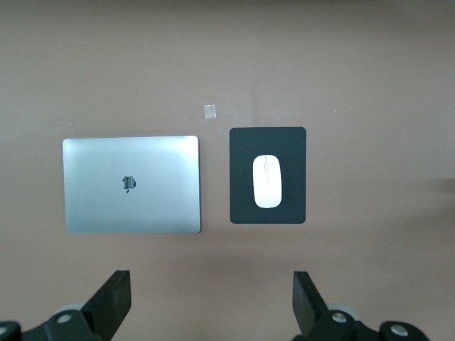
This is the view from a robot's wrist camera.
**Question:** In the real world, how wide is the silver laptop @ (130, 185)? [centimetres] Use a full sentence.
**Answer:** The real width of the silver laptop @ (130, 185) is roughly 20.7 cm.

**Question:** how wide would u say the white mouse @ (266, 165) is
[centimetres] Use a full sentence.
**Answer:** A gripper closing on the white mouse @ (266, 165) needs an opening of about 5.8 cm.

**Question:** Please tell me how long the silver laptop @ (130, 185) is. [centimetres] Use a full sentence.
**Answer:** Based on the photo, the length of the silver laptop @ (130, 185) is estimated at 30.3 cm.

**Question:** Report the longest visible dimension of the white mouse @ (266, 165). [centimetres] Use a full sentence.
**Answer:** The object referred to as the white mouse @ (266, 165) is roughly 11.2 cm long.

